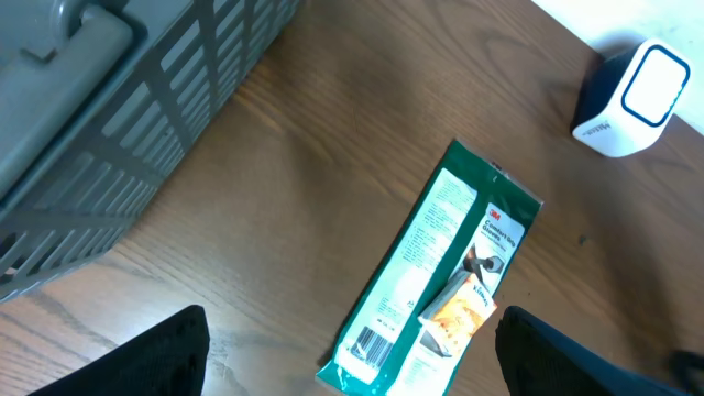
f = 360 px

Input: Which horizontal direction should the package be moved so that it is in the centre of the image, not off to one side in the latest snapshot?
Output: Left
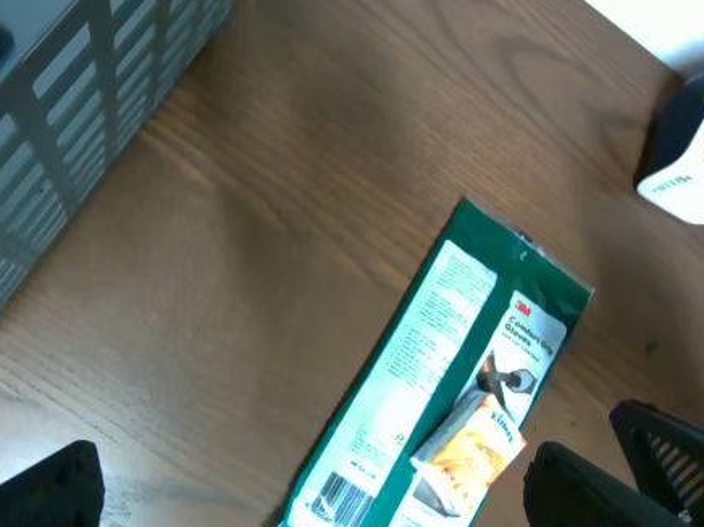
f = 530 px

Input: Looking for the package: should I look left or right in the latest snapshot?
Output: Right
